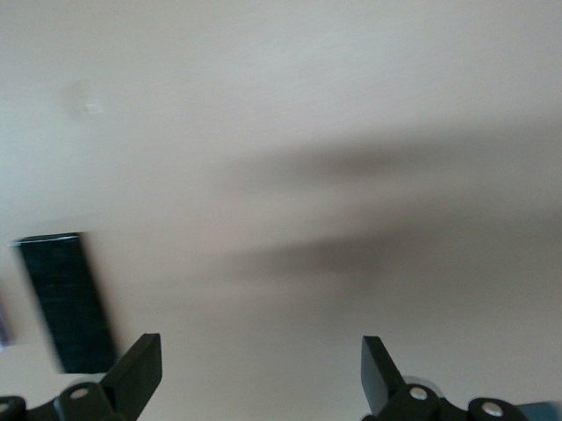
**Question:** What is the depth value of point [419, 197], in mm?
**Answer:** Around 263 mm.

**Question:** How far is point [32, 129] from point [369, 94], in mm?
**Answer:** Around 289 mm.

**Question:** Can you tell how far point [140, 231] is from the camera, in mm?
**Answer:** Around 315 mm.

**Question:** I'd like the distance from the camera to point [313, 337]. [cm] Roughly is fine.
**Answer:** Around 32 cm.

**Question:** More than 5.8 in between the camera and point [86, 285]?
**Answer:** Yes.

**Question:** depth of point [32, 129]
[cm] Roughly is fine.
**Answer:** Around 30 cm.

